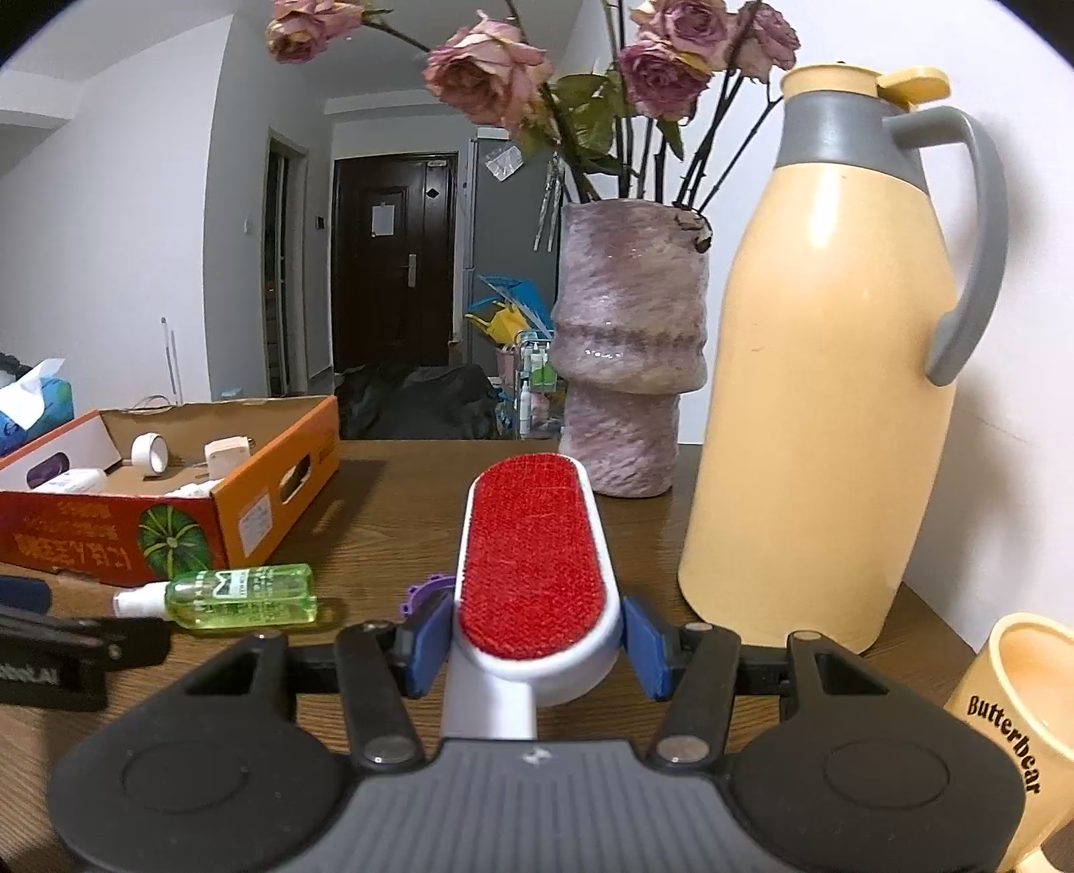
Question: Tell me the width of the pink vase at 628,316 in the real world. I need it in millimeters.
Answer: 123 mm

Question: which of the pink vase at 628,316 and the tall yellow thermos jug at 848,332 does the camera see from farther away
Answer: the pink vase

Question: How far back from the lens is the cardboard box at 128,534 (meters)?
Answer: 0.229 m

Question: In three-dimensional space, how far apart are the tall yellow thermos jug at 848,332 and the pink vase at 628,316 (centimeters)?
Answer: 19.5 cm

